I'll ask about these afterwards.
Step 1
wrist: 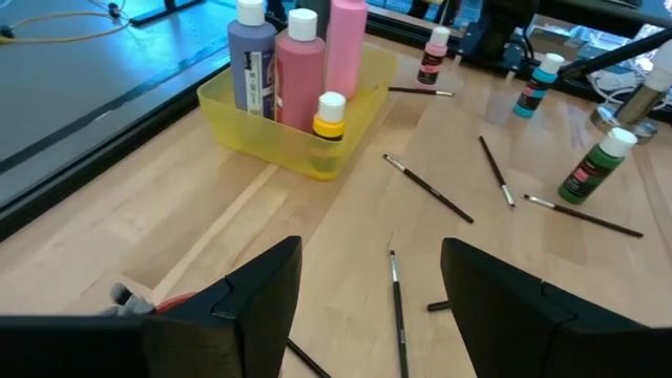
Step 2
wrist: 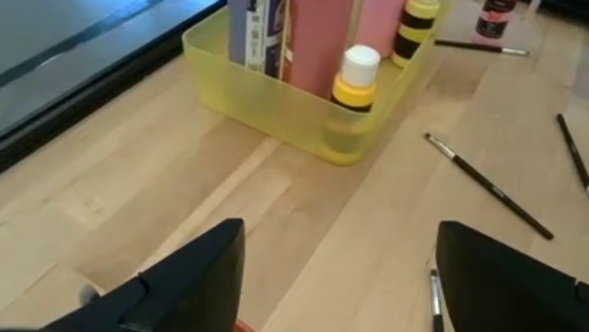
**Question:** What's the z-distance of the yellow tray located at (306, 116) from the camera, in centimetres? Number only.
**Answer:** 38.1

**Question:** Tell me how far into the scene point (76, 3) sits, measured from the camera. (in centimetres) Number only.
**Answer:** 216.5

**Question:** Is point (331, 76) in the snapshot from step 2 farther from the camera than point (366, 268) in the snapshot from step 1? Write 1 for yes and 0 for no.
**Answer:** 1

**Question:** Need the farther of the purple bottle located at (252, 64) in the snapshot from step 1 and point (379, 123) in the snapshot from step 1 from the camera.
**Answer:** point (379, 123) in the snapshot from step 1

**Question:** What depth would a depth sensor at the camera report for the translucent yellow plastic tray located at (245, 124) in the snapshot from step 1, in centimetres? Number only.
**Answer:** 38.0

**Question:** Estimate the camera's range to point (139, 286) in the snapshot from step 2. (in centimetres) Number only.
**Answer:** 7.1

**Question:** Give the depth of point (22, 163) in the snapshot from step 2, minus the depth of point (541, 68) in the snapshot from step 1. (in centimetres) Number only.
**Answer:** -14.9

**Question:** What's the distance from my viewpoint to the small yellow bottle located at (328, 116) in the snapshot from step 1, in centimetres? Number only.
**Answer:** 34.9

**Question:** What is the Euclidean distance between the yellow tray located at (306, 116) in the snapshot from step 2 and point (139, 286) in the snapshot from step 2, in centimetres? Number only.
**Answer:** 31.8

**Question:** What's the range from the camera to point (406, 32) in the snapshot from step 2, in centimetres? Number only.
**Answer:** 49.5

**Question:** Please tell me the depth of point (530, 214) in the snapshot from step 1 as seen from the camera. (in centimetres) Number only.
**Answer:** 41.2

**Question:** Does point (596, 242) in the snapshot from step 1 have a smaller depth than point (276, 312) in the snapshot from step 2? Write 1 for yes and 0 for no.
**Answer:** 0

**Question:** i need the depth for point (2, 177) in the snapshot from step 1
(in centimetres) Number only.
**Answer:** 136.8

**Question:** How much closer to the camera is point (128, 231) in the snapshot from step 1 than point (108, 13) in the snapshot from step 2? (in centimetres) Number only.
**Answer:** 180.6

